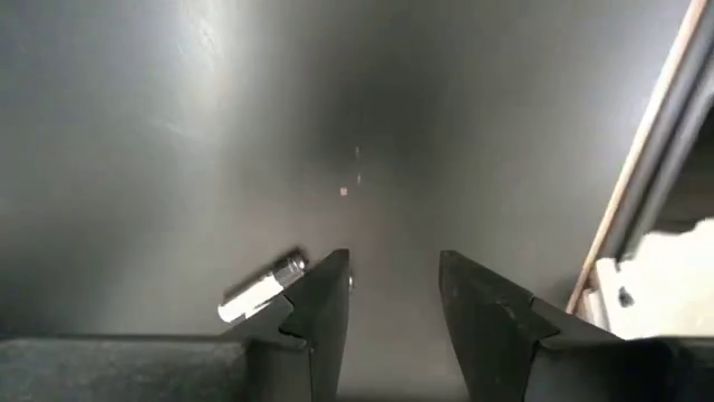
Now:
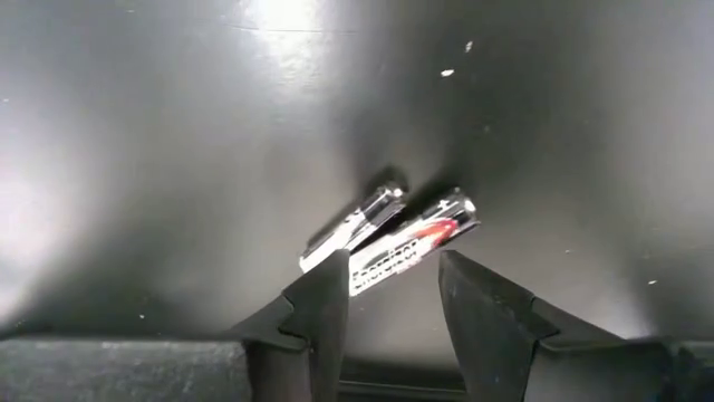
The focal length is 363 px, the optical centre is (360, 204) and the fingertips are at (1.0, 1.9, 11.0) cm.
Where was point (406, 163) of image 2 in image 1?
[310, 245]
